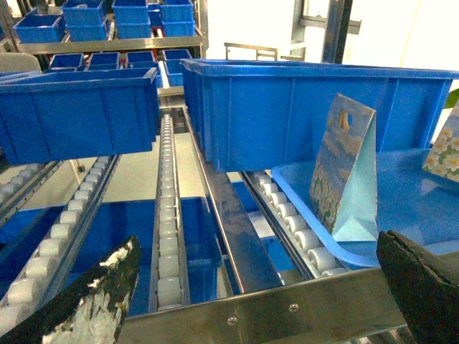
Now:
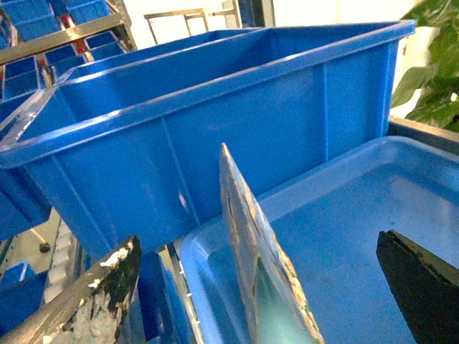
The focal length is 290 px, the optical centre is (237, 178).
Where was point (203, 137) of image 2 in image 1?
[311, 101]
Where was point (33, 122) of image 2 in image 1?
[203, 65]
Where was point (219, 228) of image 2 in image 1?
[299, 169]
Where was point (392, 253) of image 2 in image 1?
on the gripper
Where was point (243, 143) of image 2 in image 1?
hidden
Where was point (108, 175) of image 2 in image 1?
[250, 104]
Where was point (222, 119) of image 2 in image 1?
[326, 93]
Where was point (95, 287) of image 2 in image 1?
on the gripper
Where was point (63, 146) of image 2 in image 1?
[239, 74]
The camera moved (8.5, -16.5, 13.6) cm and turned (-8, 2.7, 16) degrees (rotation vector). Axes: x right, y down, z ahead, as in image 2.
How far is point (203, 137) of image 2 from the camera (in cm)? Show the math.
In image 1: (311, 101)
Lens distortion: small
Without the rotation = (311, 101) rotated by (8, -2.7, -16) degrees = (269, 40)
Disparity in y = 40 - 137 = -97 px
Pixels from centre = 40 - 178 = -138 px
Depth = (focal length × move down - pixels from centre × move ahead) / disparity = (290 × (-16.5) - (-138) × 13.6) / (-97) = (-4785 - (-1876.8)) / (-97) = -2908.2 / (-97) = 30.0 cm
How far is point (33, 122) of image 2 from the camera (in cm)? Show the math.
In image 1: (203, 65)
Lens distortion: small
Without the rotation = (203, 65) rotated by (8, -2.7, -16) degrees = (148, 32)
Disparity in x = 148 - 33 = 115 px
Pixels from centre = 148 - 237 = -89 px
Depth = (focal length × move right - pixels from centre × move ahead) / disparity = (290 × 8.5 - (-89) × 13.6) / 115 = (2465 - (-1210.4)) / 115 = 3675.4 / 115 = 32.0 cm
